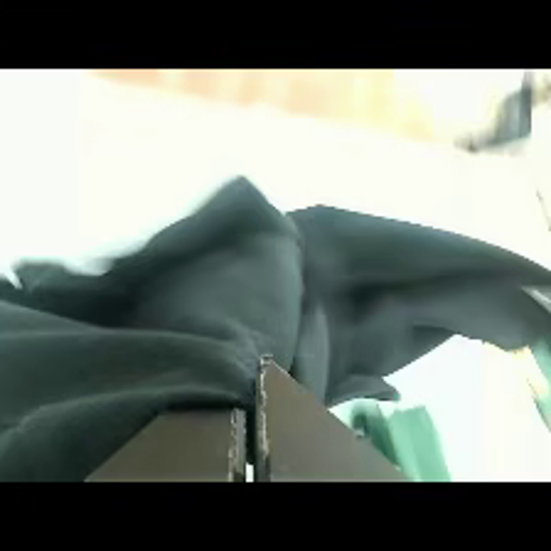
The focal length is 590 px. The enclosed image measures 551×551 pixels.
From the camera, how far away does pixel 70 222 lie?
0.617 m

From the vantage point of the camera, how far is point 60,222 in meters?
0.613

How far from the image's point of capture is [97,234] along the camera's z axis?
637 mm

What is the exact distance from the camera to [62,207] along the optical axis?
0.620 m

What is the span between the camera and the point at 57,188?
2.040 ft

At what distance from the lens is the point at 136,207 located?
0.685 metres
